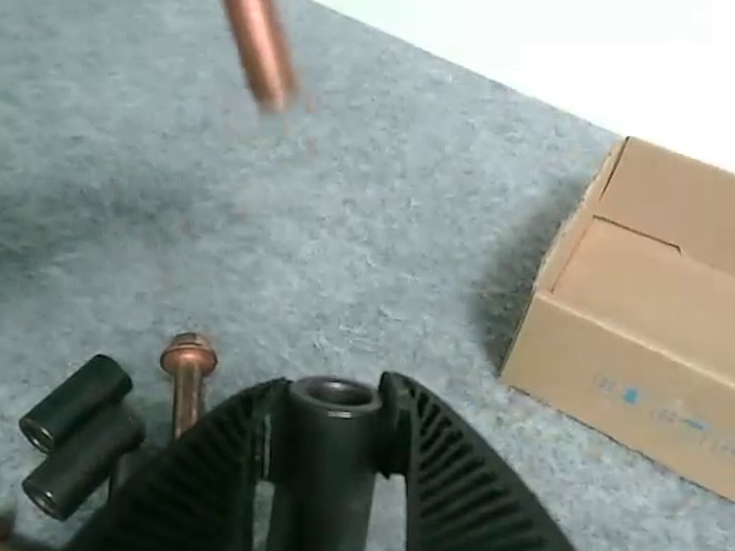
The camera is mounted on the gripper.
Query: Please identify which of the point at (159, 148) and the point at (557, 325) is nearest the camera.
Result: the point at (557, 325)
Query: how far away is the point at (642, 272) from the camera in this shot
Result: 308mm
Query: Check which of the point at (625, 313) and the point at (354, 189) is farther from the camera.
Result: the point at (354, 189)
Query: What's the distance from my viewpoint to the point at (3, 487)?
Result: 194mm
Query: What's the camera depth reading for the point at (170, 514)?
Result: 86mm
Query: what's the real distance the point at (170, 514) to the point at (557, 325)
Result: 170mm
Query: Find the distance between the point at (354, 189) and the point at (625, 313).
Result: 142mm
